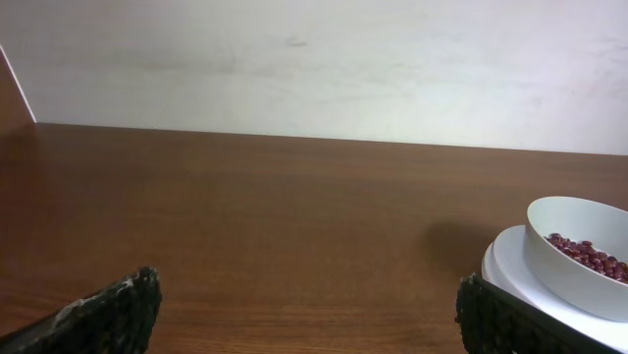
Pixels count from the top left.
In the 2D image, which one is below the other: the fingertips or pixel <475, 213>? In the 2D image, the fingertips are below pixel <475, 213>.
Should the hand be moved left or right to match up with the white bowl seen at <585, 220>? Right, I think.
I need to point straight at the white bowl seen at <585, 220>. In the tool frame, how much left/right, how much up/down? The gripper should go 0.267 metres right and 0.102 metres down.
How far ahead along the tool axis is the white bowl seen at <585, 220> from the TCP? 0.190 metres.
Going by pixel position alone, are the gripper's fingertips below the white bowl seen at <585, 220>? Yes.
